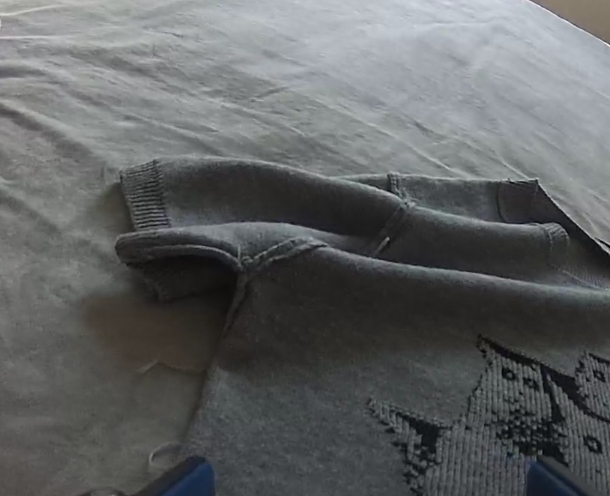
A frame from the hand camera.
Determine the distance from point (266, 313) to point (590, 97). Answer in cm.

74.0

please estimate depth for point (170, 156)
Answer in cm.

33.6

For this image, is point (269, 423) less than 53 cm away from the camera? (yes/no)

Yes

